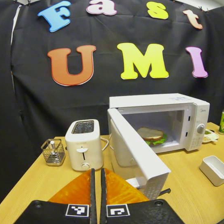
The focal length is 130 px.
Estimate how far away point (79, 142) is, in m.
0.41
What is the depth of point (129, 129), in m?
0.26
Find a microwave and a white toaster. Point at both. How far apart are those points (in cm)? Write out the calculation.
Microwave: pixel (164, 121), depth ≈ 62.2 cm
White toaster: pixel (84, 146), depth ≈ 41.4 cm
Gap in the image plane ≈ 38.7 cm
Depth gap = 62.2 - 41.4 = 20.8 cm
Distance = √(gap in the image plane² + depth gap²) = √(38.7² + 20.8²) = 43.9 cm
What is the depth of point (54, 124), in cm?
83.4
